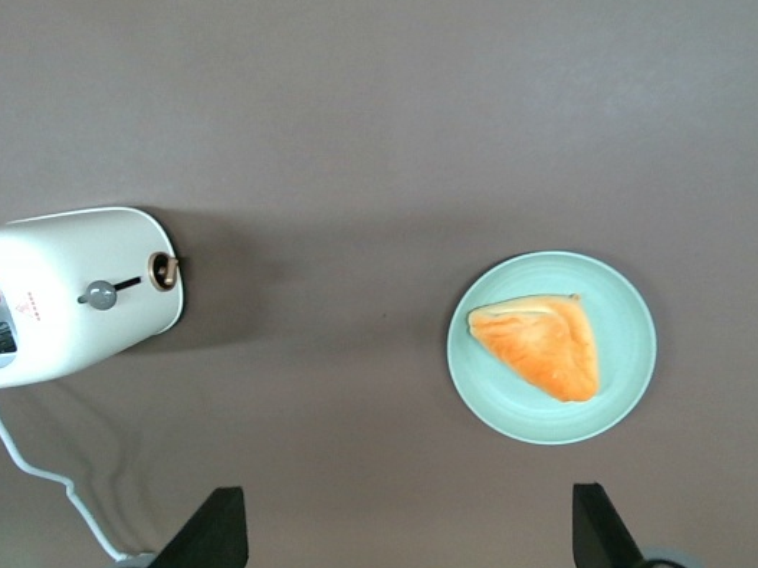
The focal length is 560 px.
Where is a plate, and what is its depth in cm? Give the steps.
Location: (515, 407)
Edges: (448, 347), (655, 347)
Span in the image = 655 − 448 = 207 px
Real span ≈ 20.1 cm
Depth = focal length × real span ÷ span in the image = 560 × 20.1 ÷ 207 = 54.4 cm
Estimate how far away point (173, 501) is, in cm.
65.7
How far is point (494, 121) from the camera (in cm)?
51.4
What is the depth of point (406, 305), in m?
0.566
